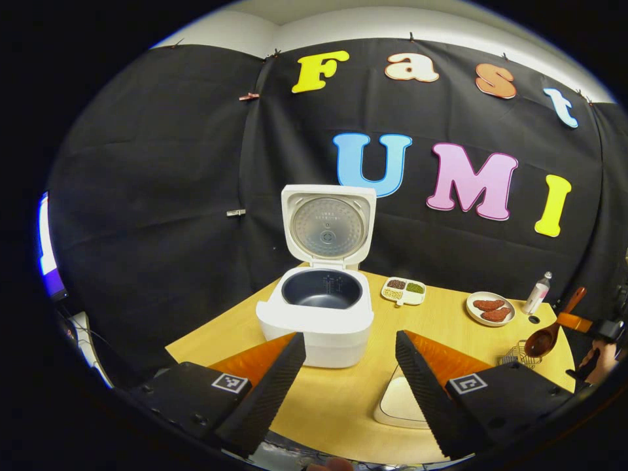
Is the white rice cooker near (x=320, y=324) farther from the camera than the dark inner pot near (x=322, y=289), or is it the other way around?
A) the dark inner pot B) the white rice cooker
A) the dark inner pot
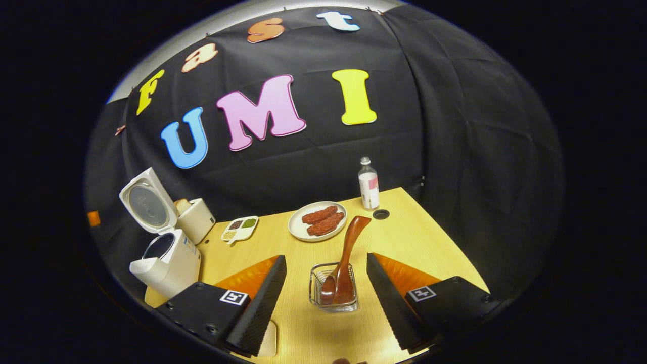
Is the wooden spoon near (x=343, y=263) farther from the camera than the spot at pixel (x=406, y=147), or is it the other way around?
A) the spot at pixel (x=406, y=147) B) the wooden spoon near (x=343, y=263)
A) the spot at pixel (x=406, y=147)
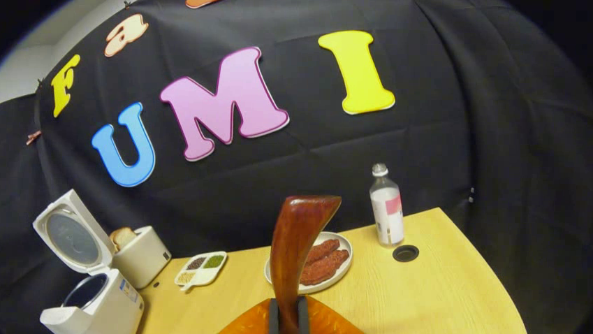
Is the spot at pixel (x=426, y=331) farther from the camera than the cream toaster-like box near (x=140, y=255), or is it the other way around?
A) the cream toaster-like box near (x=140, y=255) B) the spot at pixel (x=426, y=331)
A) the cream toaster-like box near (x=140, y=255)
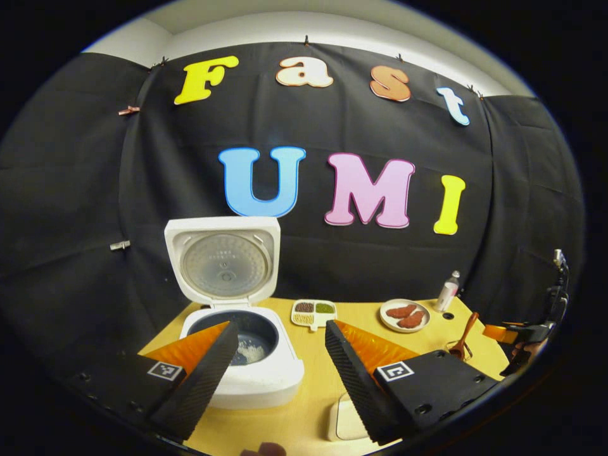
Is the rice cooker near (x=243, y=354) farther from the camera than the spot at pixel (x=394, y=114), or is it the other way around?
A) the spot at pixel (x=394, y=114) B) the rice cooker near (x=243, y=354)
A) the spot at pixel (x=394, y=114)
